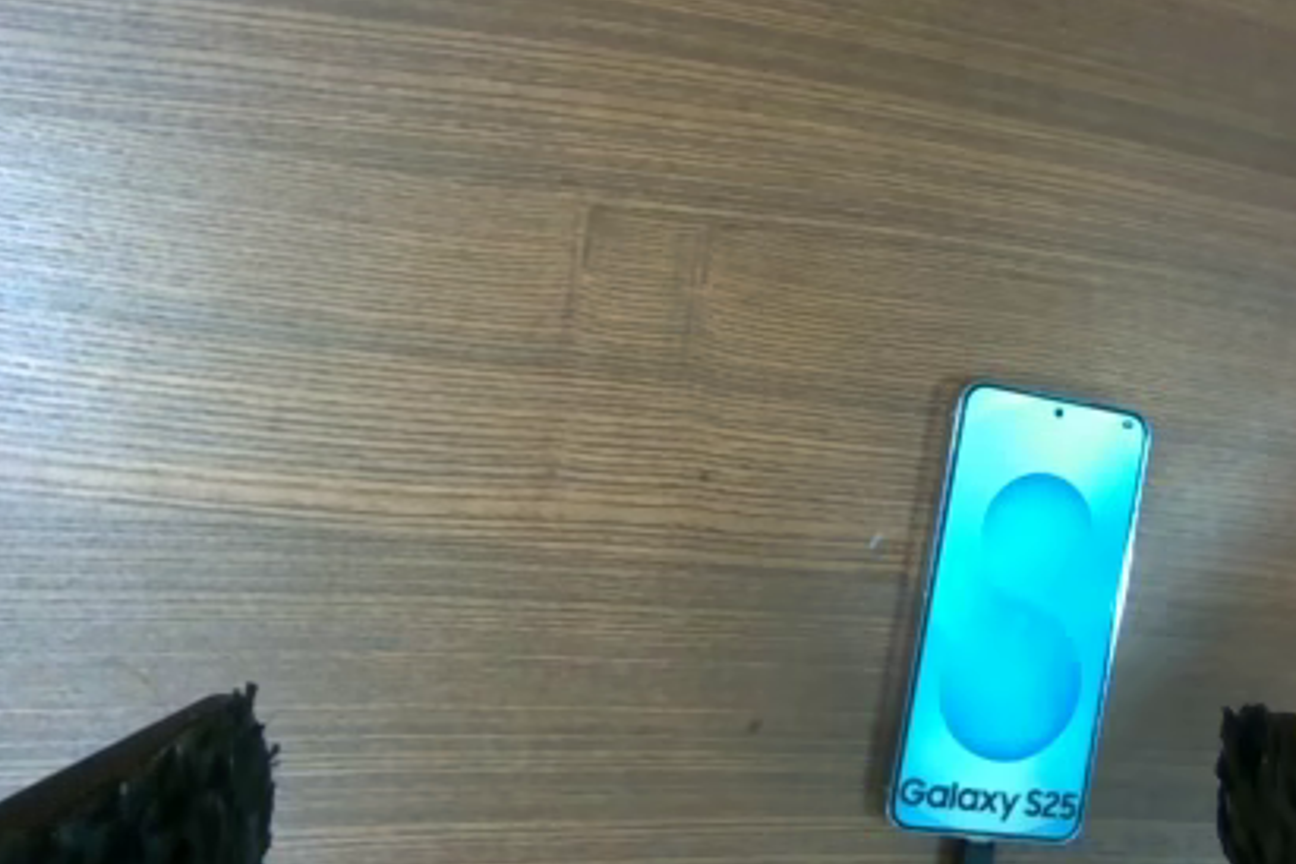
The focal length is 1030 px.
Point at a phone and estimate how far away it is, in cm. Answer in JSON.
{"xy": [1032, 537], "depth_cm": 33.5}
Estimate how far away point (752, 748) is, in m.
0.319
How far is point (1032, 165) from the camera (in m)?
0.342
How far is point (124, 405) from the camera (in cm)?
27.2
